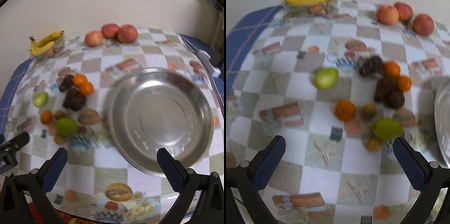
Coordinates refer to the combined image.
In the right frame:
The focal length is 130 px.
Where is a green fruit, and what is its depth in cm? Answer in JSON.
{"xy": [326, 78], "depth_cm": 22.7}
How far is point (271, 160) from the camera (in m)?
0.08
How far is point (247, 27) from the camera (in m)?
0.38
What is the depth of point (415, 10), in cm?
37.1
